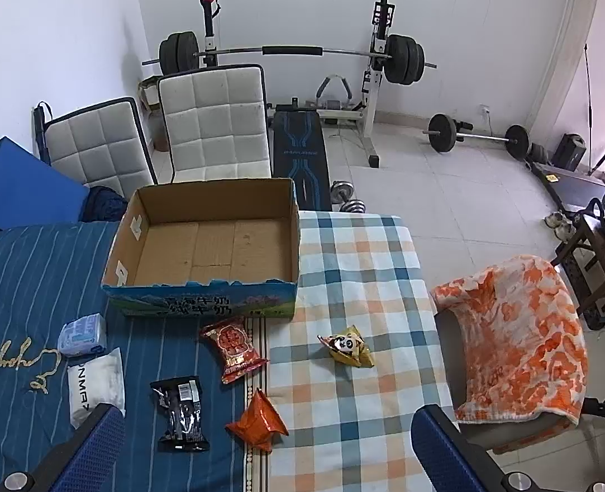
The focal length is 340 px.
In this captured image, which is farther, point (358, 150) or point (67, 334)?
point (358, 150)

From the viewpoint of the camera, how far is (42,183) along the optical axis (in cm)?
88.2

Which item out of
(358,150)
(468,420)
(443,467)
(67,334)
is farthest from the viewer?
(358,150)

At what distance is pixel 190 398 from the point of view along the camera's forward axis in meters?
0.479

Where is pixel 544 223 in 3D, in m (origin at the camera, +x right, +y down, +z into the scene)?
(1.702, -0.243, 1.985)

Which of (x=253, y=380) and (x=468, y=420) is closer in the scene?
(x=253, y=380)

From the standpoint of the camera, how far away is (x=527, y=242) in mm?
1835

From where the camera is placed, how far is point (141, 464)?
410 mm

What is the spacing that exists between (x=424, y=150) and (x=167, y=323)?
2.236 m

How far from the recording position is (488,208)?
1988 millimetres

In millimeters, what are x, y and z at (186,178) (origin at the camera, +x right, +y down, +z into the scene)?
(-456, -282, 1313)

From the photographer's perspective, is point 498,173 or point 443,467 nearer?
point 443,467

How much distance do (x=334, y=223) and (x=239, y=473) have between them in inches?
20.88

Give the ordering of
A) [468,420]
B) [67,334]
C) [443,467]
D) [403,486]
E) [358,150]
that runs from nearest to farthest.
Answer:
[443,467] → [403,486] → [67,334] → [468,420] → [358,150]

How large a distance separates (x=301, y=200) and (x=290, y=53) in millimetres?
887

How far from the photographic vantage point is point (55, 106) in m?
1.033

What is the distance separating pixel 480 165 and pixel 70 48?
8.576 ft

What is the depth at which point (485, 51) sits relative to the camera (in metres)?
1.974

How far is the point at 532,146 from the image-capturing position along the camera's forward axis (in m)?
2.349

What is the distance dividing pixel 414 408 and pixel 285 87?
218.4 centimetres

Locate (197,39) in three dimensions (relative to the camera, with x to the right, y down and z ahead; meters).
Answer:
(-0.604, -1.333, 1.823)

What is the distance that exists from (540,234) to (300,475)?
2.222 metres

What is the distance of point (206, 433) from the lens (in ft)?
1.507
